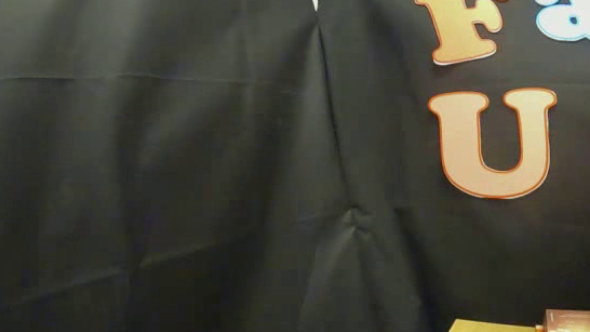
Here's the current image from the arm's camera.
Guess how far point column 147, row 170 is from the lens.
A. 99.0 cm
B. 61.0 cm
B. 61.0 cm
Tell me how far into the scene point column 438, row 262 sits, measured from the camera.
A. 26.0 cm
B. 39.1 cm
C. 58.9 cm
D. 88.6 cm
D. 88.6 cm
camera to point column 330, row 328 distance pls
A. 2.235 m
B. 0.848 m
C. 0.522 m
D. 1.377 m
B. 0.848 m
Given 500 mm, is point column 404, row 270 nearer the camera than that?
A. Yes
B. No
B. No
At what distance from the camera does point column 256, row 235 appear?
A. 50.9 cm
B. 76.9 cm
B. 76.9 cm
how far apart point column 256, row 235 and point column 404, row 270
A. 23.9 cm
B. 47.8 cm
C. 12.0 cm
B. 47.8 cm
